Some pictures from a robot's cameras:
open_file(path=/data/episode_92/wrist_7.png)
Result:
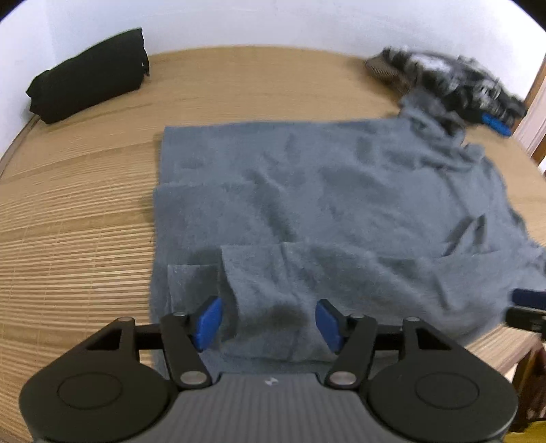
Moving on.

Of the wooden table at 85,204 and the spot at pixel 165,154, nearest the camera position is the wooden table at 85,204.
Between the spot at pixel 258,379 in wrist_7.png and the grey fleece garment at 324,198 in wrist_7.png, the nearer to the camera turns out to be the spot at pixel 258,379 in wrist_7.png.
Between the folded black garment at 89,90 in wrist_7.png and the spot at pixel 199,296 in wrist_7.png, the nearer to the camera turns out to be the spot at pixel 199,296 in wrist_7.png.
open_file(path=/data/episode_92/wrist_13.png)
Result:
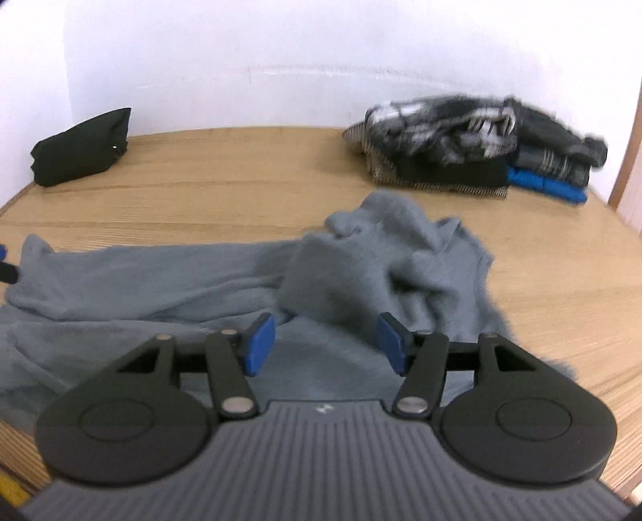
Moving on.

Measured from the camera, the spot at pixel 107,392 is 2.2 in away.
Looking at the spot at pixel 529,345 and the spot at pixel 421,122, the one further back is the spot at pixel 421,122.
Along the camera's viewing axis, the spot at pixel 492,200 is 18.4 in out.
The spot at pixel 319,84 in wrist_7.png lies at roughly 17.9 in from the camera.
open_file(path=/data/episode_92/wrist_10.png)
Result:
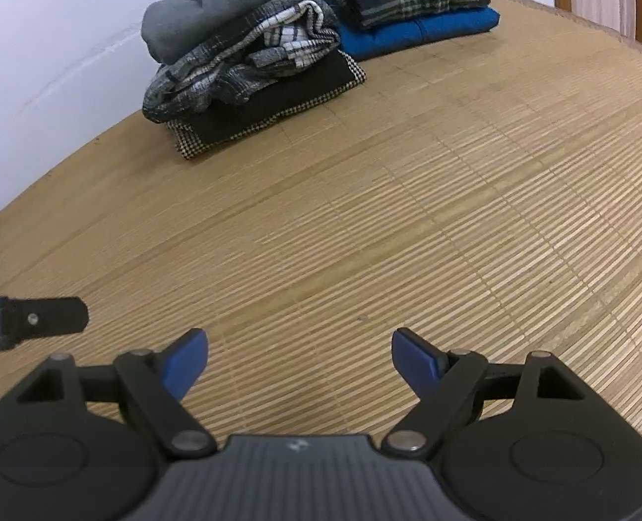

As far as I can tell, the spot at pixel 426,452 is 2.3 in from the camera.
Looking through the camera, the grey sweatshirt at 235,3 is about 12.9 in away.
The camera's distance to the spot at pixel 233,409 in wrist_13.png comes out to 2.4 in.
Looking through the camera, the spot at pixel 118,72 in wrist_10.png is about 22.5 in away.
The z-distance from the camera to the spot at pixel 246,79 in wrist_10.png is 15.0 in.
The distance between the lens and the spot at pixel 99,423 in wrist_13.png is 1.8 in.
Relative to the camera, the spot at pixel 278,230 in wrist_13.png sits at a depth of 15.7 in.
